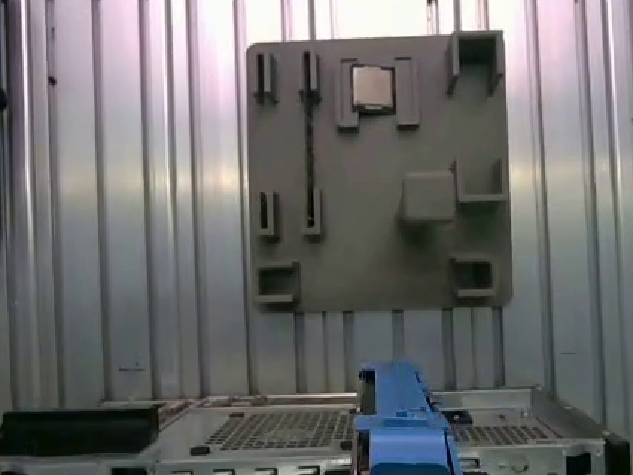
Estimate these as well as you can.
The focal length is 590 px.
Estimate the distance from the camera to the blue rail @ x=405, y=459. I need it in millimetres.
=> about 121mm
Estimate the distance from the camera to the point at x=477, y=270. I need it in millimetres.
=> about 428mm
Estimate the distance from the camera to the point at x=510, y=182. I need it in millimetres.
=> about 468mm
